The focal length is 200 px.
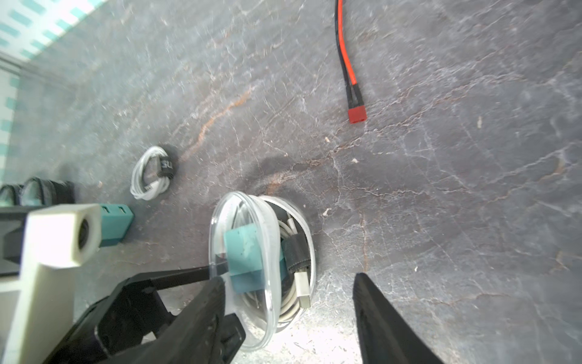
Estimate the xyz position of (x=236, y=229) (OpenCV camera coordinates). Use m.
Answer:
(-0.040, 0.040, 0.164)

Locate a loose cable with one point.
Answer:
(151,178)

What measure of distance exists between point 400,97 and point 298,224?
0.425ft

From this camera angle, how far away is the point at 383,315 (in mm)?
66

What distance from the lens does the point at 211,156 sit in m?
0.232

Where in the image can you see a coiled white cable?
(301, 288)

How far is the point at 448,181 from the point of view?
5.70 inches

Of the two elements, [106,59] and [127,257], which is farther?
[106,59]

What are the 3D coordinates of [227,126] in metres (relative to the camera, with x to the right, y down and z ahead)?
(-0.066, -0.052, 0.229)

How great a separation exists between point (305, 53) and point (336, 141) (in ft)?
0.302

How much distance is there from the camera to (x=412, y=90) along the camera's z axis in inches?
6.36

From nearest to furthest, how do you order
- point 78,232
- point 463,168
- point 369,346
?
point 369,346 → point 78,232 → point 463,168

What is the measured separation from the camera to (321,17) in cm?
20.2

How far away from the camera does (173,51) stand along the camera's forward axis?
0.284 m

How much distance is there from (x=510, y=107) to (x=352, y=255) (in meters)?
0.144

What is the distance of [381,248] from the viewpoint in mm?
155

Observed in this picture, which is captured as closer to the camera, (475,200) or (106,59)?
(475,200)

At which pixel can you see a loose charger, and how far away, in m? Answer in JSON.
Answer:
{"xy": [115, 225], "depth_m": 0.252}

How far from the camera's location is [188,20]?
0.281 m

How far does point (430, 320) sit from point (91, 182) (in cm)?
44.9
